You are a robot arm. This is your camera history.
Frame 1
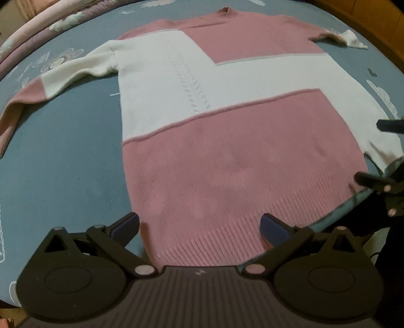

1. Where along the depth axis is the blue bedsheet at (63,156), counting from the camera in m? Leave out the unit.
0.204
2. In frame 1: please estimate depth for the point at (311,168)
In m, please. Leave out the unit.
0.187
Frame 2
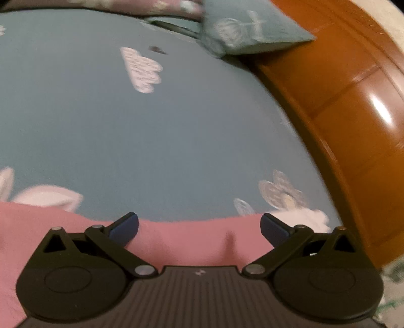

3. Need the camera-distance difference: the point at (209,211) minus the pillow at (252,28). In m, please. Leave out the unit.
-0.242
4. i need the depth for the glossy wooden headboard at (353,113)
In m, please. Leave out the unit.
0.433
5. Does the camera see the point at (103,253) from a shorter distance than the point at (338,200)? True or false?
True
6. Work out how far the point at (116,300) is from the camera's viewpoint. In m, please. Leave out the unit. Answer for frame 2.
0.043
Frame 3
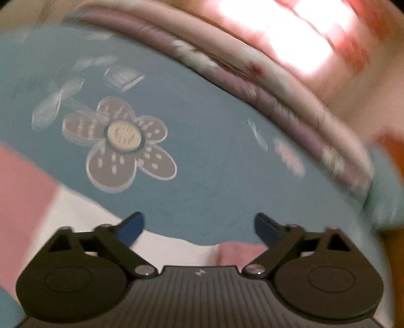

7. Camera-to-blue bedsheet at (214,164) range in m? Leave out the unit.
0.304
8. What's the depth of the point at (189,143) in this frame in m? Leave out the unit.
0.304
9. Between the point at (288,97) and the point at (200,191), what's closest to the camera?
point at (200,191)
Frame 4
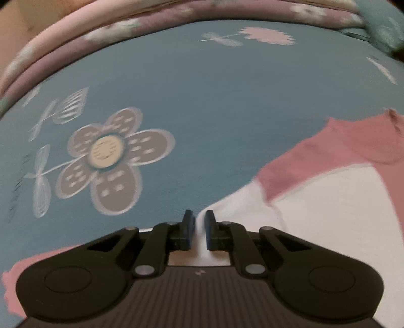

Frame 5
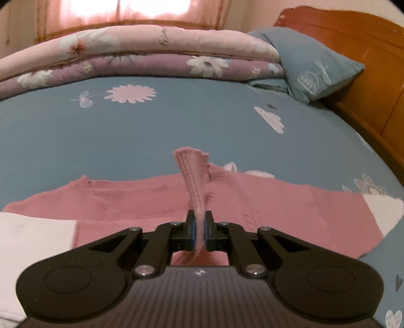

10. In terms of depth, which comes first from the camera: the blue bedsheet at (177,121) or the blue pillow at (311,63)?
blue bedsheet
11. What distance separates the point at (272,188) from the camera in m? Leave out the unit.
0.285
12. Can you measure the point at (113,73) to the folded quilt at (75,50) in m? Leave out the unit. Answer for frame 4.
0.340
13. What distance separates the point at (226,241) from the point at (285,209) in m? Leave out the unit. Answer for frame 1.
0.067
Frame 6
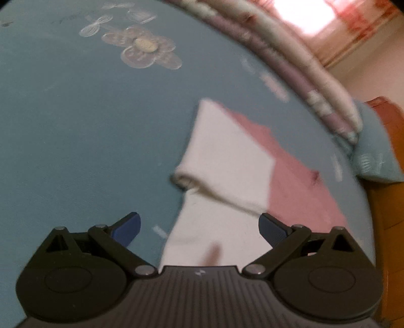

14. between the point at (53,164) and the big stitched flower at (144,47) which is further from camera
big stitched flower at (144,47)
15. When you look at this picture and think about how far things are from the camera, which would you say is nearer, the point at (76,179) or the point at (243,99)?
point at (76,179)
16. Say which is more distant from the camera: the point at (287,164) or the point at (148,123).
point at (287,164)
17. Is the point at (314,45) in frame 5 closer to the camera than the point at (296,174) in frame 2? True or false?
False
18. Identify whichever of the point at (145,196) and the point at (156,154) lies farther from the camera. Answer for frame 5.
point at (156,154)
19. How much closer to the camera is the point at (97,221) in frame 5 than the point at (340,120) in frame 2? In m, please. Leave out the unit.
0.264
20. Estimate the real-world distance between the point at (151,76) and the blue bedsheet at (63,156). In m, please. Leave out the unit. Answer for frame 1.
0.175
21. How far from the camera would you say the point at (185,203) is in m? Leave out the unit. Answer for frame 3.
0.221
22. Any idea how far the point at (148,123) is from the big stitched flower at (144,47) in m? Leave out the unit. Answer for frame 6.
0.181
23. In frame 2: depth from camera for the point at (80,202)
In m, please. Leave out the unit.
0.137
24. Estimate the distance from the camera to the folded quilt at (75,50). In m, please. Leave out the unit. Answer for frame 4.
0.447
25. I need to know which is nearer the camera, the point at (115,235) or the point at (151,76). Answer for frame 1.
point at (115,235)
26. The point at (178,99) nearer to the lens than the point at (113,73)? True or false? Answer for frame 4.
True
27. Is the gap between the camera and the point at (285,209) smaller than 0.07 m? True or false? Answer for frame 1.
False
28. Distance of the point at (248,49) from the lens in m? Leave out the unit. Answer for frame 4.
0.326
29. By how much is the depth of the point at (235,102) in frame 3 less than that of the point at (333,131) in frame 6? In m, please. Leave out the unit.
0.160
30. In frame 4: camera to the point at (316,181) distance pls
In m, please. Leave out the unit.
0.163
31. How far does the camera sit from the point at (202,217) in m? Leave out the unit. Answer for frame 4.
0.164
